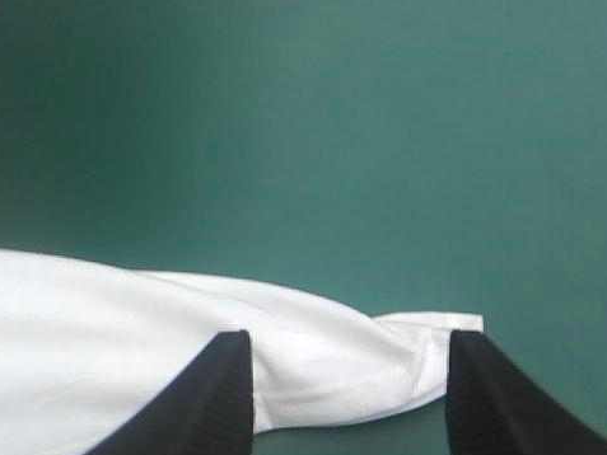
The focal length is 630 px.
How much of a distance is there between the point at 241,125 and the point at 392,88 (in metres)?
0.11

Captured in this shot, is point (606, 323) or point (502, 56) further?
point (502, 56)

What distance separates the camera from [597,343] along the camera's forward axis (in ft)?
1.15

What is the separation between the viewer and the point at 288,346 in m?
0.34

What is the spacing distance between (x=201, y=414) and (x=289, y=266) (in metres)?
0.30

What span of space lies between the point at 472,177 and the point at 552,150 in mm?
57

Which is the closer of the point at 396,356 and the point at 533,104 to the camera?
the point at 396,356

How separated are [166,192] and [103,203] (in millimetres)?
41

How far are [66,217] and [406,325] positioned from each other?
0.23 meters

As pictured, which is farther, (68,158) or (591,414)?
(68,158)

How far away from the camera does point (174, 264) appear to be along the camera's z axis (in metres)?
0.40

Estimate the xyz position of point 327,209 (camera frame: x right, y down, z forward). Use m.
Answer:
(0.016, -0.012, 0.402)

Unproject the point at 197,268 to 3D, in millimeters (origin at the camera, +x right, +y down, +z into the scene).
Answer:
(-65, 25, 392)

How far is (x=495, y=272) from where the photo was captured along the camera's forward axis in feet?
1.23

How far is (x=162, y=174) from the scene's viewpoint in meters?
0.42

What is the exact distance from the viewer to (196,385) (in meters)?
0.10

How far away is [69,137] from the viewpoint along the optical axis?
445 millimetres

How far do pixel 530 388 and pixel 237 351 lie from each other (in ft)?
0.16

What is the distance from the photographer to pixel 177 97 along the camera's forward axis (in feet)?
1.48

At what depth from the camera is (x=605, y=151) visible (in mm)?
401

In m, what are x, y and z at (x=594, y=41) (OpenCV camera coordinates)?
(0.209, -0.134, 0.440)
